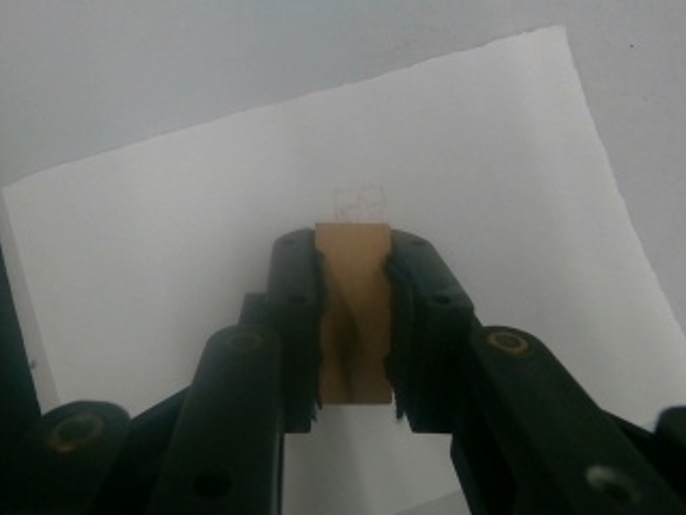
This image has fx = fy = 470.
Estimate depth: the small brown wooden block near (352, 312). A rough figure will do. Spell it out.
Nine centimetres
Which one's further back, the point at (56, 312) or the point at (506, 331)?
The point at (56, 312)
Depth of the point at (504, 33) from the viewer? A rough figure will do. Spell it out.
Thirteen centimetres
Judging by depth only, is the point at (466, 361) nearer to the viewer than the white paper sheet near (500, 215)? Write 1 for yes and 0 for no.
1
